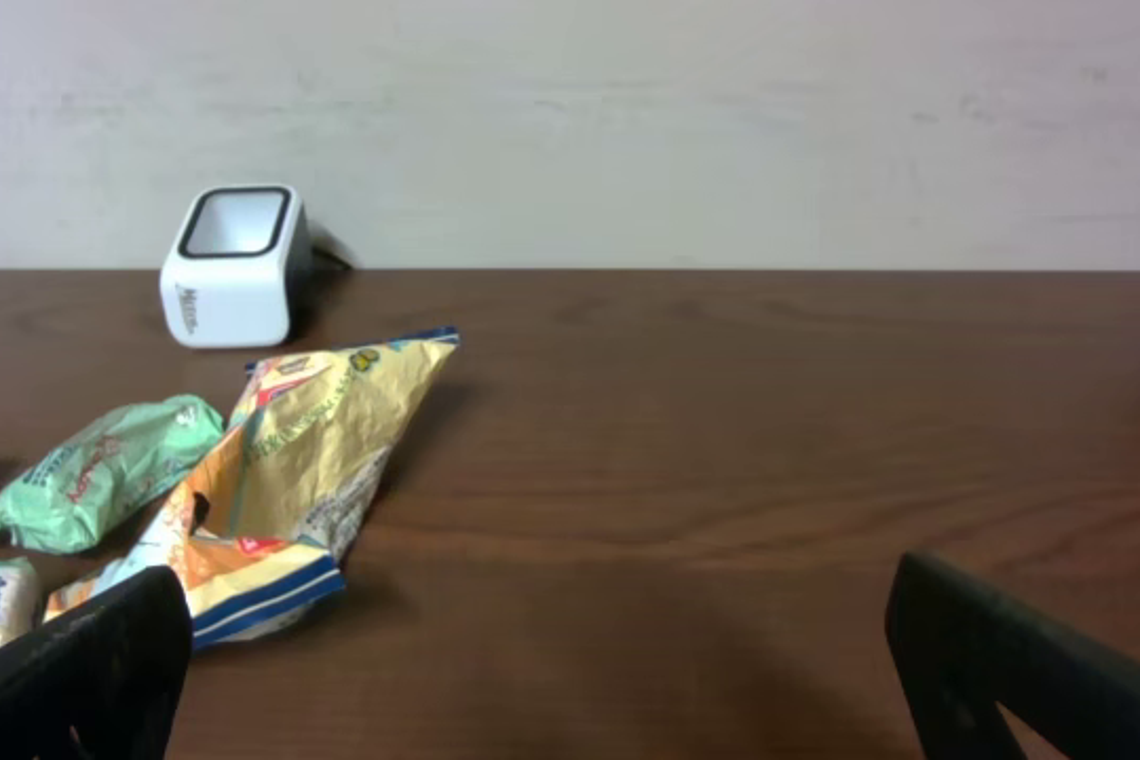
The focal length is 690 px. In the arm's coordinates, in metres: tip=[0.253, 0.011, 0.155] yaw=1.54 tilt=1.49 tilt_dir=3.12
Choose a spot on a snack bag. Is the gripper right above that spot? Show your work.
Snack bag: at (123, 461)
Spot straight below the gripper: below the image
Error right in the image ~ -0.211 m
Error up in the image ~ 0.210 m
Image right, in the arm's axes = (cos(yaw), sin(yaw)) = (cos(1.54), sin(1.54)) = (0.031, 1.000)
Image up, in the arm's axes = (-sin(yaw), cos(yaw)) = (-1.000, 0.031)
Move = error right * image right + error up * image up = -0.211 * (0.031, 1.000) + 0.210 * (-1.000, 0.031) = (-0.217, -0.204) m
Target = tip + move = (0.253, 0.011) + (-0.217, -0.204) = (0.036, -0.193) m
Length of the move = sqrt((-0.217)**2 + (-0.204)**2) = 0.298 m
Lined up (within 0.02 m)? 0.298 >= 0.02, so no
